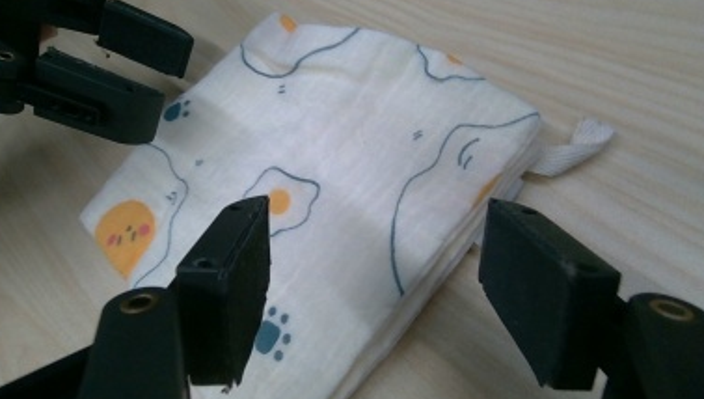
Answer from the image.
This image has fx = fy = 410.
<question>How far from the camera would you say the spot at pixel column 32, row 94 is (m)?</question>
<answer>0.134 metres.</answer>
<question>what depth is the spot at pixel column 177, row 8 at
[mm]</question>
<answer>249 millimetres.</answer>
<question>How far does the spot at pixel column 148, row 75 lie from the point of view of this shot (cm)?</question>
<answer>23.0 centimetres.</answer>
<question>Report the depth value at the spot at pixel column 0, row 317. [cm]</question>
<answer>18.7 centimetres.</answer>
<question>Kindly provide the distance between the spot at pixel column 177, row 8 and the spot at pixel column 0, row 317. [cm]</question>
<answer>19.7 centimetres.</answer>
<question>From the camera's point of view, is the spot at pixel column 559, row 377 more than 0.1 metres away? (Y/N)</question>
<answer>N.</answer>
